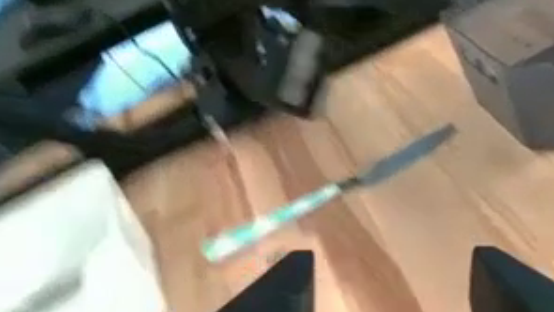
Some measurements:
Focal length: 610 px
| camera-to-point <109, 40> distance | 0.974m. |
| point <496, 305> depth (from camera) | 0.087m. |
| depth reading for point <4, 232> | 0.525m. |
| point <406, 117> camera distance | 0.543m. |
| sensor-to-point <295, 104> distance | 0.384m. |
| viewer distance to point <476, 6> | 0.518m. |
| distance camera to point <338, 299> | 0.412m. |
